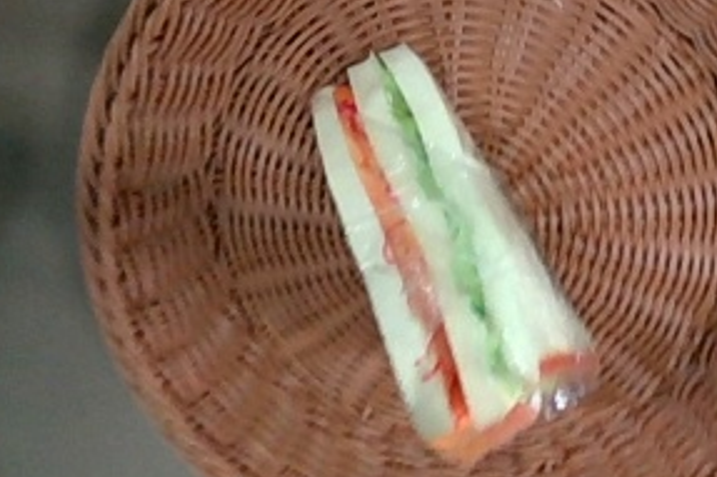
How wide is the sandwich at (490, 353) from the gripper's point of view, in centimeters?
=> about 5.7 centimeters
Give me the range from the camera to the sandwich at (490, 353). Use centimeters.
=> about 29.6 centimeters
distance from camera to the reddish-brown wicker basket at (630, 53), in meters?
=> about 0.369 meters
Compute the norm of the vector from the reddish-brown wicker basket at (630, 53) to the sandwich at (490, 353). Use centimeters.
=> about 13.7 centimeters
